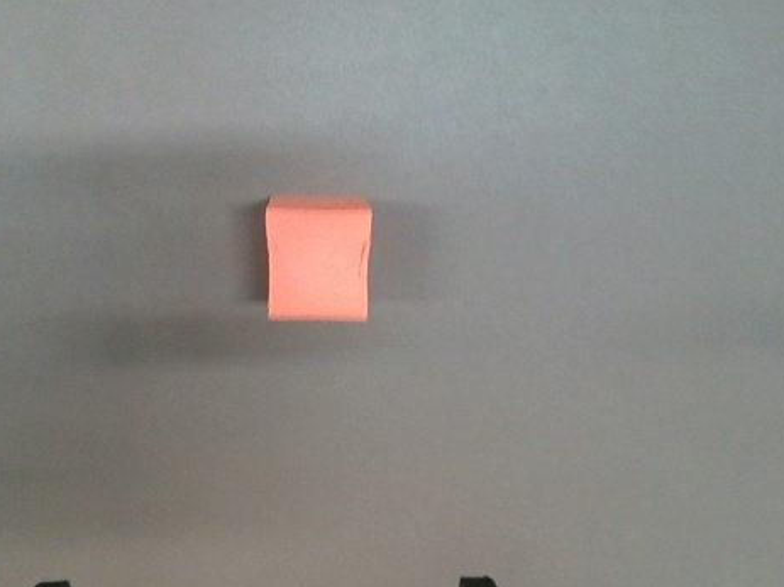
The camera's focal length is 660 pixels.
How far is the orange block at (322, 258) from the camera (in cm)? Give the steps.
Actual size ≈ 5.7 cm
Opposite edges: (270, 257), (368, 259)
Apparent size = √((368 - 270)² + (259 - 257)²) = 98 px
Depth = focal length · actual size / apparent size = 660 · 5.7 / 98 = 38.4 cm
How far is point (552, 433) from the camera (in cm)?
46.3
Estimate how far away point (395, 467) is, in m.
0.47
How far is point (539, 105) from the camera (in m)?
0.39
